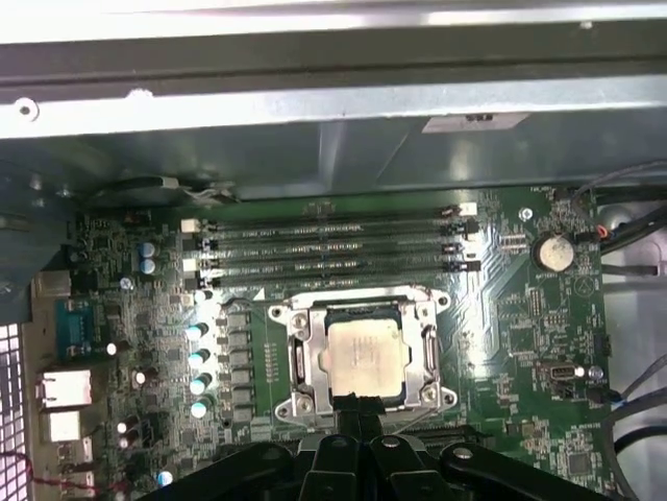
Q: how much further back is the spot at pixel (20, 303) compared to the spot at pixel (376, 38)
I need it in mm.
A: 107 mm
Q: How far is the spot at pixel (376, 38) from the spot at pixel (29, 195)? I need it in mm.
A: 152 mm
Q: Depth-wise, the spot at pixel (347, 315) or the spot at pixel (29, 195): which comes first?
A: the spot at pixel (29, 195)
Q: How far back from the lens is the spot at pixel (115, 199)? I need it in mm.
A: 205 mm
